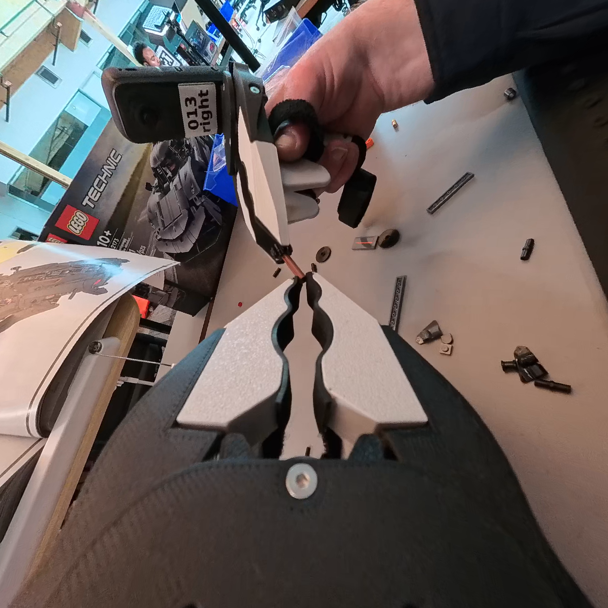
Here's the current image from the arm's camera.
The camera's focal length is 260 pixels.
What distance separates the rod @ column 294, row 267 from the camera in m?

0.152 metres or so.

Could you work out the distance between the point at column 334, row 163 and the rod @ column 294, row 267 in m?

Roughly 0.117 metres.

If I'm looking through this camera, how far away is the point at column 238, row 398 in m?

Its depth is about 0.069 metres.

